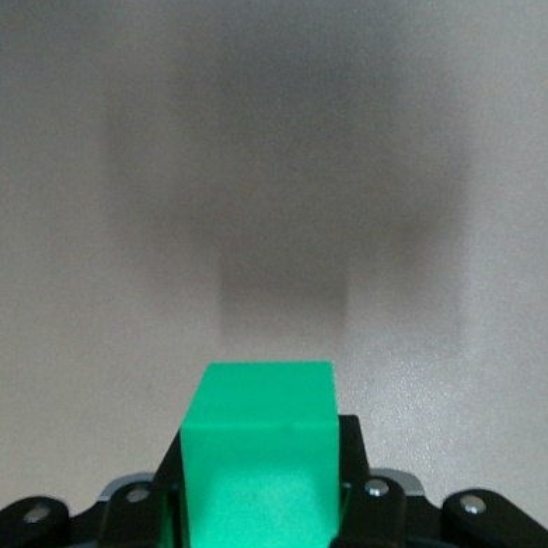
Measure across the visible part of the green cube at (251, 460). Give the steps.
True span ≈ 3.4 cm
Endpoints: (184, 461), (338, 459)
Span in the image = √((338 - 184)² + (461 - 459)²) = 154 px
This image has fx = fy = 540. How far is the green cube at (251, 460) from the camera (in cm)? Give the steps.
Distance from the camera = focal length · true span / span in the image = 540 · 3.4 / 154 = 11.9 cm
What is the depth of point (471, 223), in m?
0.21
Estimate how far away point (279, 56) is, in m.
0.21
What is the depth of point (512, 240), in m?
0.20
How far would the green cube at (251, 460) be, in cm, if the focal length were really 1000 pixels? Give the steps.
Distance from the camera = focal length · true span / span in the image = 1000 · 3.4 / 154 = 22.1 cm
